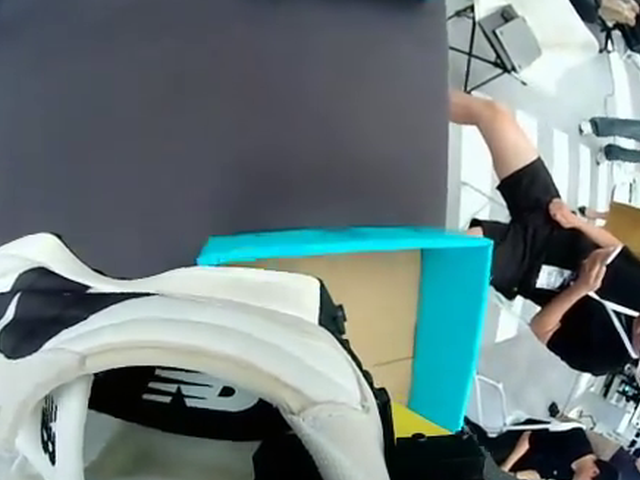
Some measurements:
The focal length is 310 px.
Q1. How far into the scene is the shoe at x=160, y=355, counting from the camera, in inches? Return JSON.
A1. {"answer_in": 2.7}

Q2. How far into the scene is the point at x=220, y=162, counting from the camera, in inches? Return JSON.
A2. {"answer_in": 13.8}

Q3. How far into the scene is the brown-floored shoebox at x=445, y=314, counting from the camera, in inches? Return JSON.
A3. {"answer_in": 15.2}

Q4. How far into the scene is the point at x=178, y=175, counting from the camera, in inches? Return JSON.
A4. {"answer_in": 13.3}

Q5. How far into the scene is the point at x=395, y=204, counting from the camera, in inches? Return JSON.
A5. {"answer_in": 16.7}

